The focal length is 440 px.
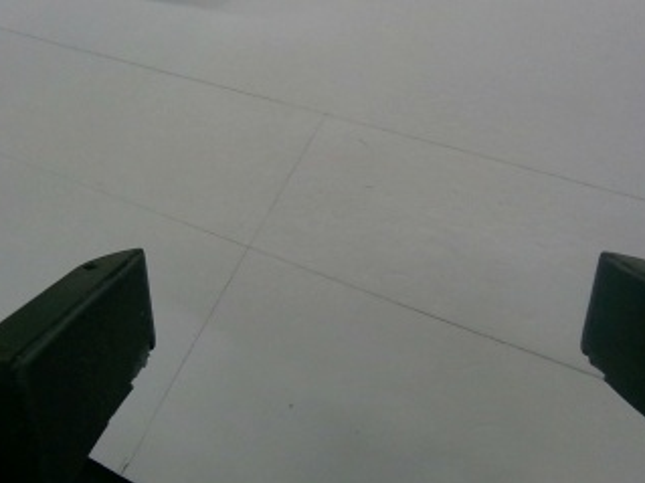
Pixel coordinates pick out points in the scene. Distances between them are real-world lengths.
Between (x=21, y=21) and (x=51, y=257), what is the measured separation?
21.3cm

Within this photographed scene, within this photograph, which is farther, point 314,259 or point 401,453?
point 314,259

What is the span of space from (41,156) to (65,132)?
2.0 centimetres

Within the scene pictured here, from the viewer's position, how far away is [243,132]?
25.2cm

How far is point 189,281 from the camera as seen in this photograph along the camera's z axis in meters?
0.211

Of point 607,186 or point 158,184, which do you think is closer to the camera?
point 607,186

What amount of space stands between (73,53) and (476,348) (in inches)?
12.37

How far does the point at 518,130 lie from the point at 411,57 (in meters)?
0.081

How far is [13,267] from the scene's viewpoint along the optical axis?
0.224 metres

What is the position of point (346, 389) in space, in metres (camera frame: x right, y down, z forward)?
(0.010, 0.061, 0.182)

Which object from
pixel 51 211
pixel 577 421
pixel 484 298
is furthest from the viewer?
pixel 51 211

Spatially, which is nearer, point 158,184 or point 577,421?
point 577,421

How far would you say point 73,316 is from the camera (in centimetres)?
6.6

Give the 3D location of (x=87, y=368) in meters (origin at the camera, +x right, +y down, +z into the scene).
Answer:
(-0.036, 0.020, 0.068)

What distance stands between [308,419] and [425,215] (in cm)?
10.9

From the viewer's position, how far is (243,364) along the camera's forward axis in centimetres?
19.0

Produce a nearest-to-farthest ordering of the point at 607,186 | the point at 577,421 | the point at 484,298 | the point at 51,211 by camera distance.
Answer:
the point at 577,421 < the point at 484,298 < the point at 607,186 < the point at 51,211

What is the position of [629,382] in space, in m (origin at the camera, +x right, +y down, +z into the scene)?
(0.057, 0.026, 0.080)

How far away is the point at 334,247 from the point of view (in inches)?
8.38

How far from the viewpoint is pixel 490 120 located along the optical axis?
240mm

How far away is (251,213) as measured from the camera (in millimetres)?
226

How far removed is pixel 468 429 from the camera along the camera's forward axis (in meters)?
0.170

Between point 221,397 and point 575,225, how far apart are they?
0.587ft
